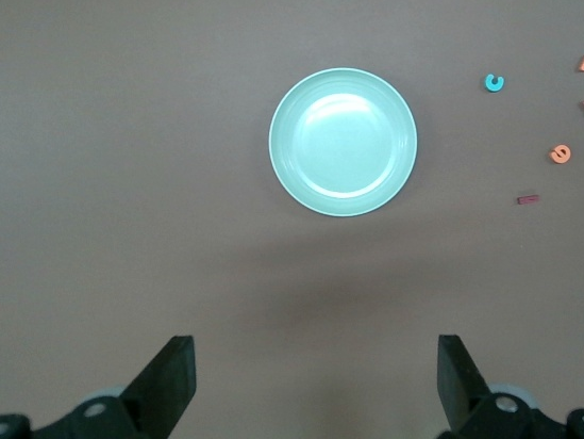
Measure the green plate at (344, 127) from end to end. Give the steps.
Actual size ≈ 19.7 cm
Edges: (343, 68), (343, 215)
Size in pixels = 215 - 68 = 147 px
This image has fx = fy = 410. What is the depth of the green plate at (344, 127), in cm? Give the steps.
Distance = focal length × actual size / size in pixels = 410 × 19.7 / 147 = 54.9 cm
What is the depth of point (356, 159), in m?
0.57
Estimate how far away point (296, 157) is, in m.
0.57
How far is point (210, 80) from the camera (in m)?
0.56
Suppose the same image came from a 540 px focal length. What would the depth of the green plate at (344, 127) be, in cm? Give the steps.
Distance = focal length × actual size / size in pixels = 540 × 19.7 / 147 = 72.4 cm
